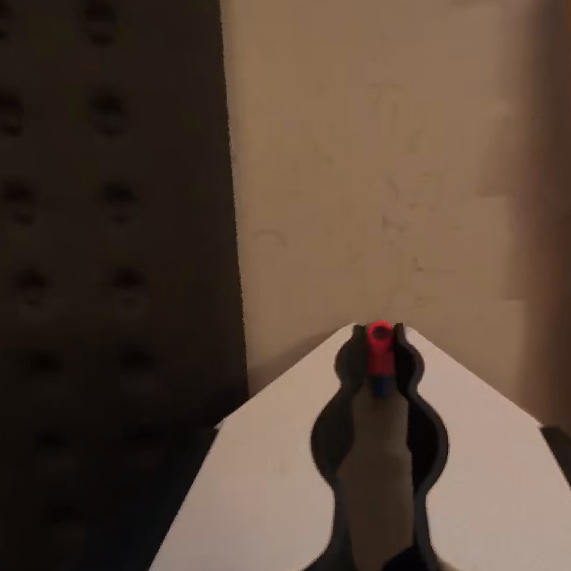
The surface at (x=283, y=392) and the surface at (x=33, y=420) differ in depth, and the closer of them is the surface at (x=283, y=392).
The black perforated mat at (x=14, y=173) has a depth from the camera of 6.0in.
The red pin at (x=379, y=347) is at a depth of 5.5in.
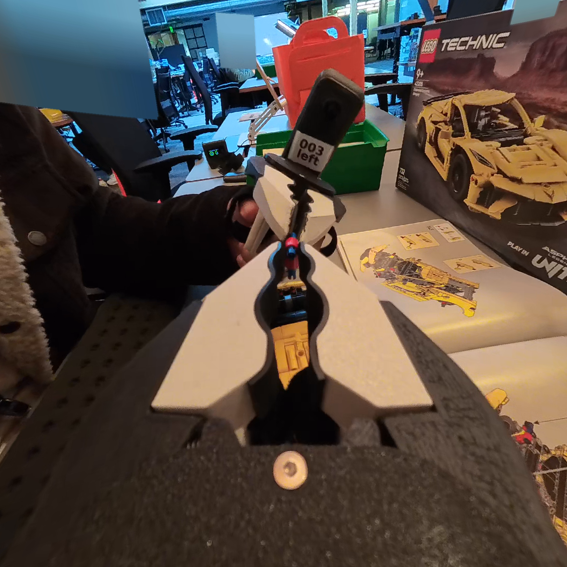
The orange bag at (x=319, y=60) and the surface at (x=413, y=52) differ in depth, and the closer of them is the orange bag at (x=319, y=60).
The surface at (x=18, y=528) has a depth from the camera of 8.2in.
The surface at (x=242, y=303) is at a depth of 3.7in.
